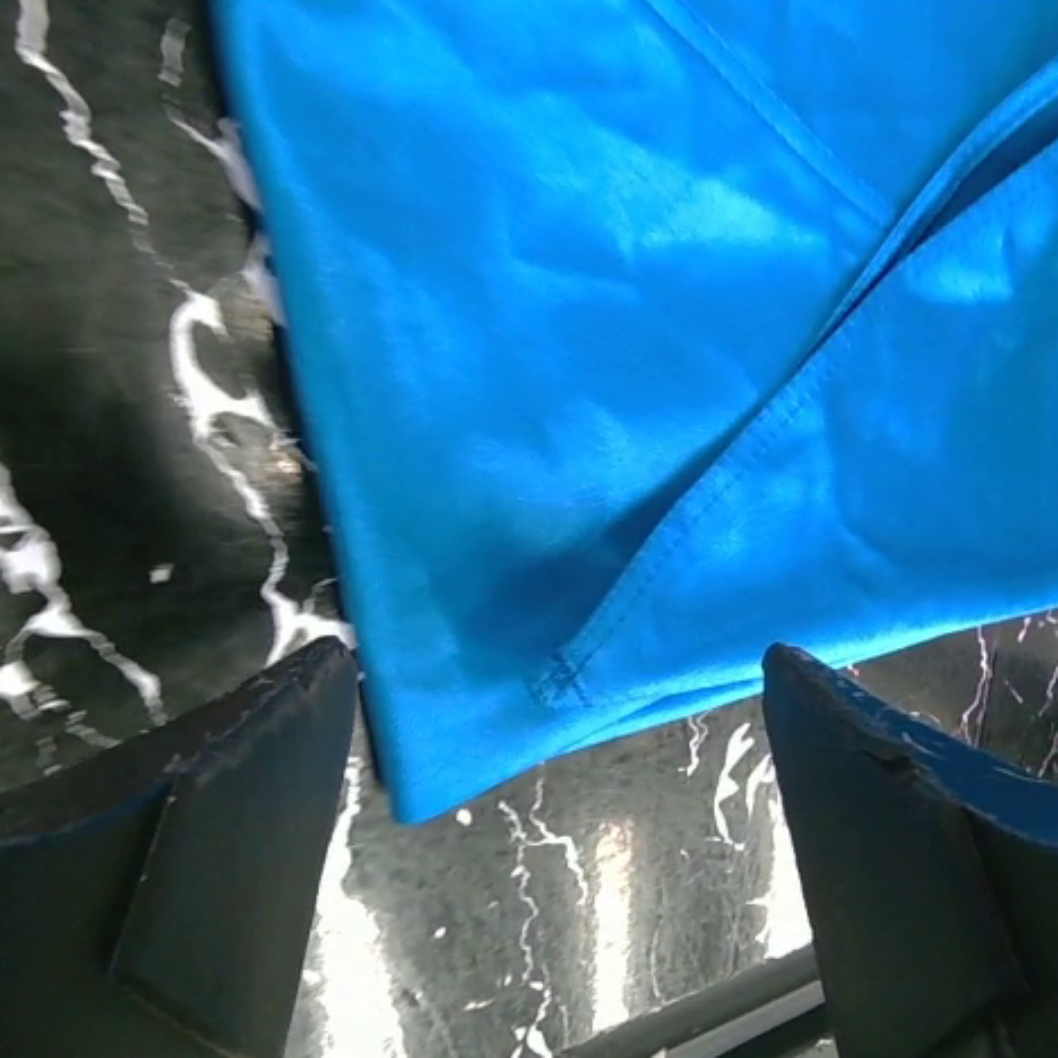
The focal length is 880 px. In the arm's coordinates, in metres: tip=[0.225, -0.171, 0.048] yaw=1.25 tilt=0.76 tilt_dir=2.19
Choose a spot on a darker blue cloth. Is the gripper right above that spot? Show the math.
Darker blue cloth: pixel (720, 322)
Where the gripper would land: (496, 615)
Gap right in the picture ≈ 0.054 m
Gap up in the picture ≈ 0.056 m
Picture right, in the arm's axes = (cos(yaw), sin(yaw)) = (cos(1.25), sin(1.25)) = (0.315, 0.949)
Picture up, in the arm's axes = (-sin(yaw), cos(yaw)) = (-0.949, 0.315)
Move = gap right × picture right + gap up × picture up = 0.054 × (0.315, 0.949) + 0.056 × (-0.949, 0.315) = (-0.036, 0.069) m
Goal = tip + move = (0.225, -0.171) + (-0.036, 0.069) = (0.189, -0.102) m
Length of the move = √((-0.036)² + 0.069²) = 0.078 m
Lined up (within 0.02 m)? 0.078 ≥ 0.02, so no
